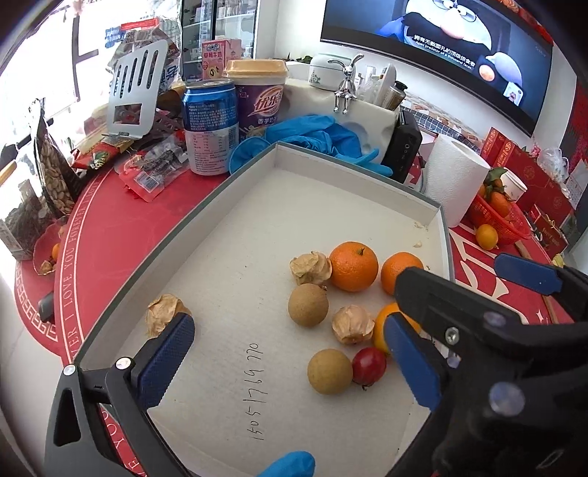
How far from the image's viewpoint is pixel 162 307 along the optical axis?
0.132 metres

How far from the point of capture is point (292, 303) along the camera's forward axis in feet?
0.446

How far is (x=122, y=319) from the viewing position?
4.42 inches

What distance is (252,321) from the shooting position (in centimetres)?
14.4

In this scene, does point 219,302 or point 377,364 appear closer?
point 377,364

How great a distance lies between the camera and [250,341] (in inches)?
5.29

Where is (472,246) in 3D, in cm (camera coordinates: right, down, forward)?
(24.4, -0.6, 22.5)

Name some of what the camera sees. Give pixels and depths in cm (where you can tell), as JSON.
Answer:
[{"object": "screen", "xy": [441, 55]}, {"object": "blue can", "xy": [210, 126], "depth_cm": 19.8}, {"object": "white tray", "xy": [220, 228], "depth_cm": 19.4}, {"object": "fruits", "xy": [354, 266], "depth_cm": 14.6}]

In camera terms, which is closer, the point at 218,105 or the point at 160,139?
the point at 218,105

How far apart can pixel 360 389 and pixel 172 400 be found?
11.8 centimetres

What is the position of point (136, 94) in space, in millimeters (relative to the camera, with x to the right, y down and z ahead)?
(-196, -203, 188)

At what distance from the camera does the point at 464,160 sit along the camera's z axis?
174 mm

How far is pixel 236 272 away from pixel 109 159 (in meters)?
0.301

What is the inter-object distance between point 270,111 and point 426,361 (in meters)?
0.283

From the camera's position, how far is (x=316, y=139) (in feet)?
0.803

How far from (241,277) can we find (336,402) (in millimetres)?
110

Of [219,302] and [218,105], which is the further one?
[218,105]

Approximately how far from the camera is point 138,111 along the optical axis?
0.205 meters
